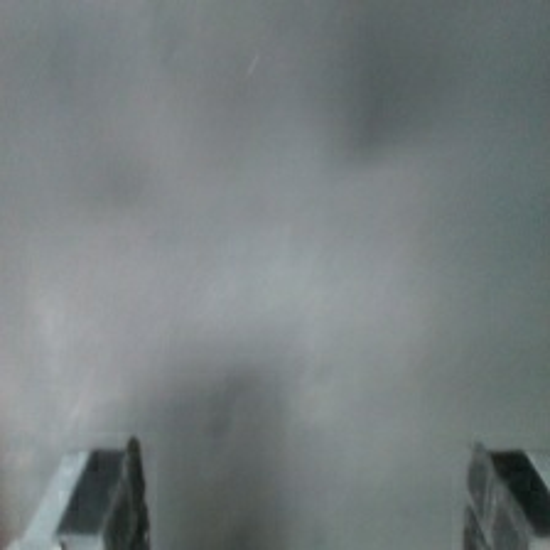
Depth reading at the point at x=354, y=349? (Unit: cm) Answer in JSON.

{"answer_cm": 13.0}

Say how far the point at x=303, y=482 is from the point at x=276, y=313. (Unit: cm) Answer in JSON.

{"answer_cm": 4.2}

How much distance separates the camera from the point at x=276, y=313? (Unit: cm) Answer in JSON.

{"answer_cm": 12.5}

